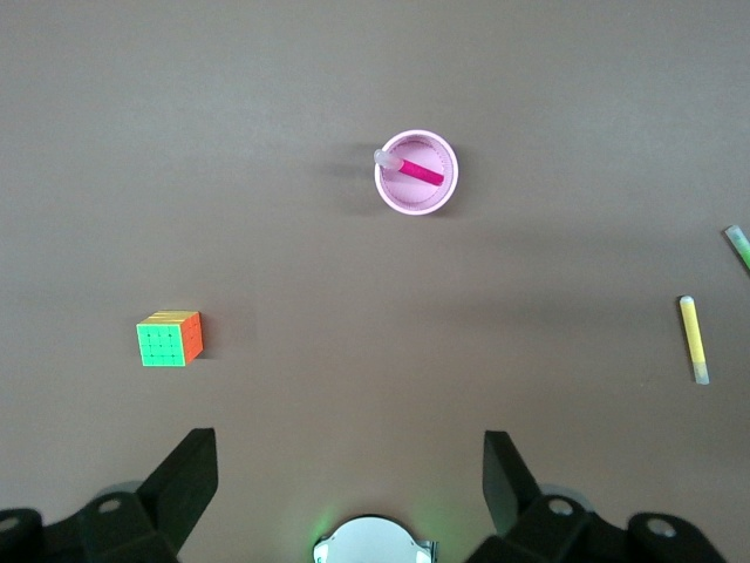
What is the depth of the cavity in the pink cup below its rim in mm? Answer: Around 91 millimeters
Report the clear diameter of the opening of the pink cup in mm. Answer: Around 81 millimeters
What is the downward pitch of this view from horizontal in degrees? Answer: Around 76 degrees
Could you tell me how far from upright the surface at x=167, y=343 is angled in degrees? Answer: Around 89 degrees
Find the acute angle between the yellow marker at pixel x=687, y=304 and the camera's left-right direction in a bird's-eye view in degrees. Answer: Around 71 degrees
